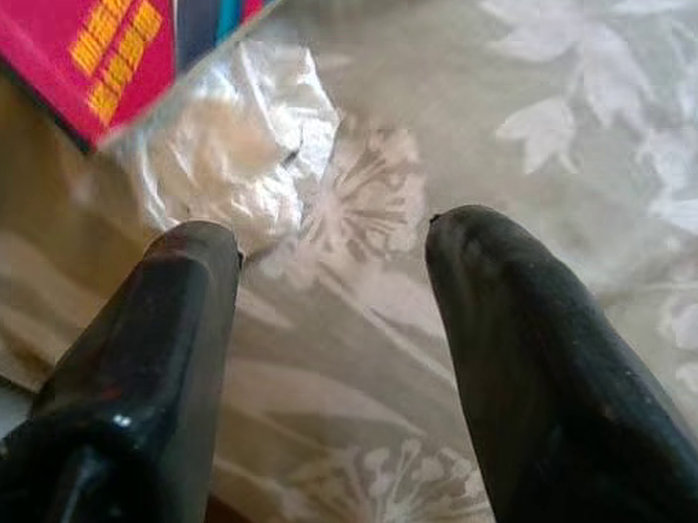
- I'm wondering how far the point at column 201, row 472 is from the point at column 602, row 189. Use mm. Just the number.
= 173
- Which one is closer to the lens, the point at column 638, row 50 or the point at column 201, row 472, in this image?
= point at column 201, row 472
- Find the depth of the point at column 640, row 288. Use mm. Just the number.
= 206
